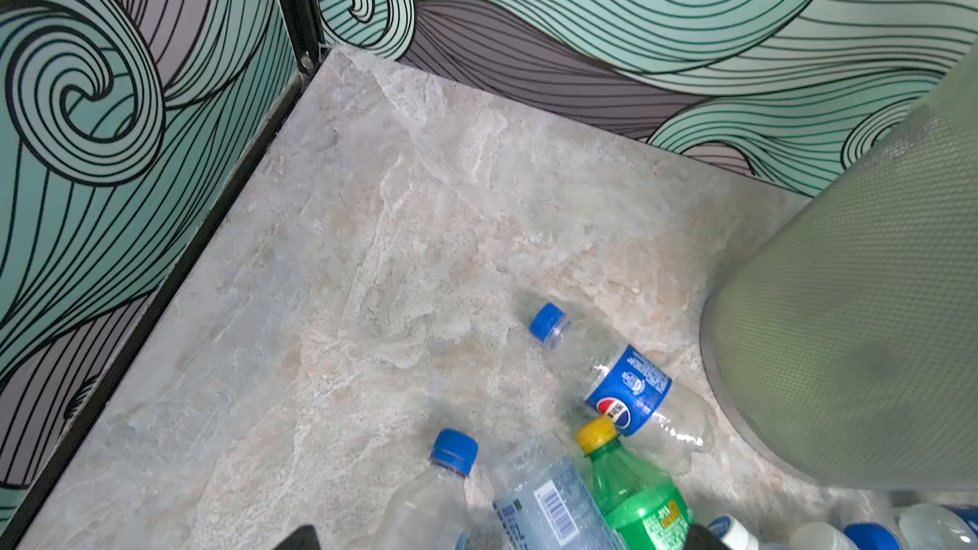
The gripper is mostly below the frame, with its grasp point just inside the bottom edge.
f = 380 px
How far should the end effector advance along its axis to be level with the blue Pepsi label located at [629, 393] in millimetres?
Answer:
165mm
Is the gripper going to be short of the green bottle located at [645, 509] even after moving 40mm in the direction it points? Return a boolean.
Answer:
true
Is the gripper to the left of the blue Pepsi label located at [629, 393] in the image? Return a boolean.
Answer:
true
How much more must the gripper move forward for its fingers to be level with the yellow cap in millimetres?
Answer:
149mm
Say whether the arm needs to shift left or right to align with the green bottle located at [645, 509].
Answer:
right
Gripper aimed at the yellow cap, within 50mm? Return a boolean.
Answer:
false
